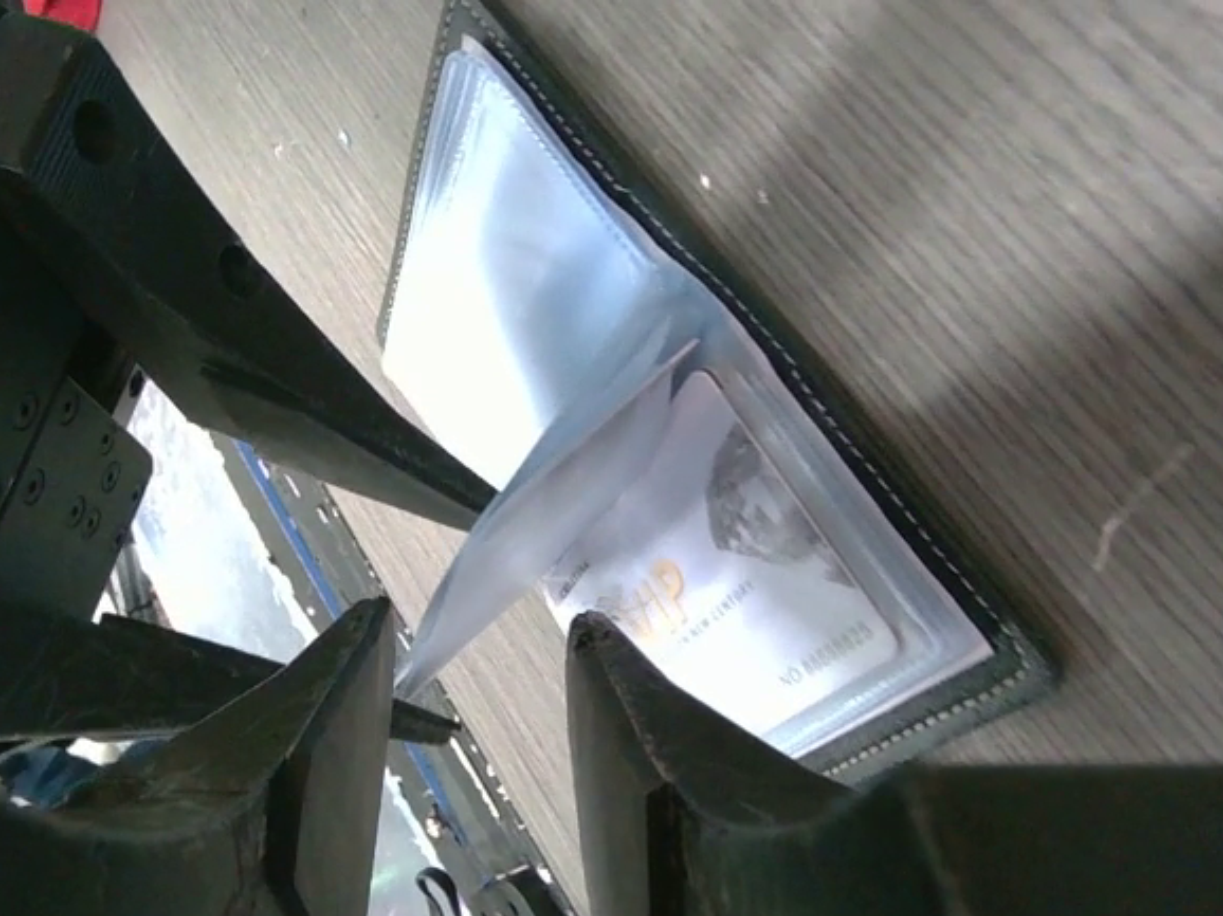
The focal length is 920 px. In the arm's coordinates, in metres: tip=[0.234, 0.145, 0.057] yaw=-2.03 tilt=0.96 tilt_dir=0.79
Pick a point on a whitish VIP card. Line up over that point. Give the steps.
Whitish VIP card: pixel (707, 565)
Spot straight below the gripper: (661, 537)
Offset right in the image ≈ 0.012 m
Offset up in the image ≈ 0.001 m
Image right, in the arm's axes = (cos(yaw), sin(yaw)) = (cos(-2.03), sin(-2.03)) = (-0.443, -0.896)
Image up, in the arm's axes = (-sin(yaw), cos(yaw)) = (0.896, -0.443)
Move = offset right × image right + offset up × image up = 0.012 × (-0.443, -0.896) + 0.001 × (0.896, -0.443) = (-0.004, -0.011) m
Target = tip + move = (0.234, 0.145) + (-0.004, -0.011) = (0.230, 0.134) m
Distance to move = √((-0.004)² + (-0.011)²) = 0.012 m
Lined up before moving (within 0.02 m)? 0.012 < 0.02, so yes
